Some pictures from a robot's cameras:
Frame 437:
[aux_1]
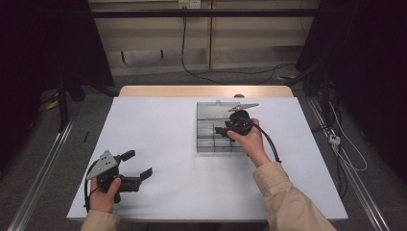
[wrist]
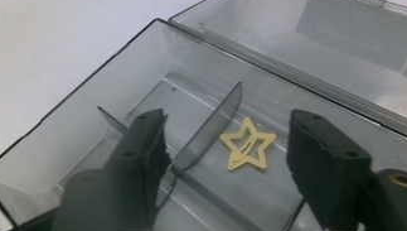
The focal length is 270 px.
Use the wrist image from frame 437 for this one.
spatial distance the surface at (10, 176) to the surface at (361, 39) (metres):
0.223
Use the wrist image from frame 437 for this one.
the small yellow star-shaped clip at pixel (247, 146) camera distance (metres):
0.154
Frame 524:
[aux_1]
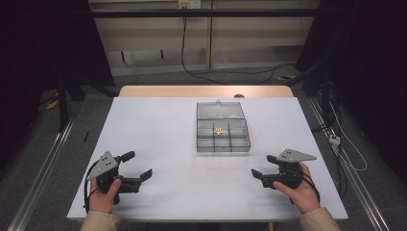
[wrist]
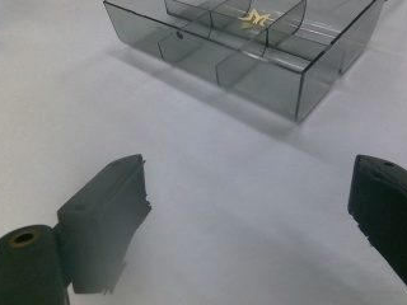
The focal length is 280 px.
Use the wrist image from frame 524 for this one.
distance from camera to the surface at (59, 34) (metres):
0.302
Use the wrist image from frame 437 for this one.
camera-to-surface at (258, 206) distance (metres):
0.136
